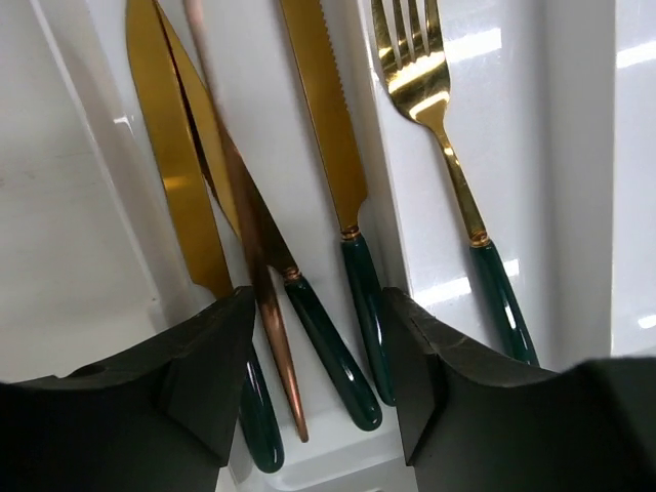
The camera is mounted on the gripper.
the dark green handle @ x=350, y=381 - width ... 12mm
